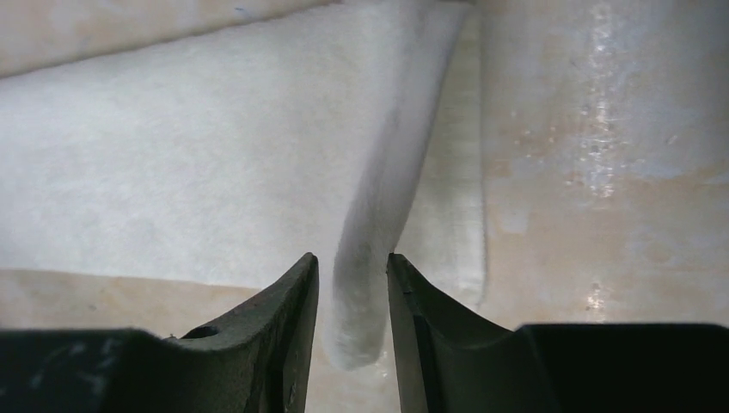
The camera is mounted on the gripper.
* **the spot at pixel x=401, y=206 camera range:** 15.1 cm.
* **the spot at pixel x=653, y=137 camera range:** 13.5 cm.
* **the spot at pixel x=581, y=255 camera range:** 16.7 cm.
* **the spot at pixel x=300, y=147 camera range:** 18.5 cm.
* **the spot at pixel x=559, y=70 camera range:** 13.4 cm.
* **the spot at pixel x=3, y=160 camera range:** 27.1 cm.
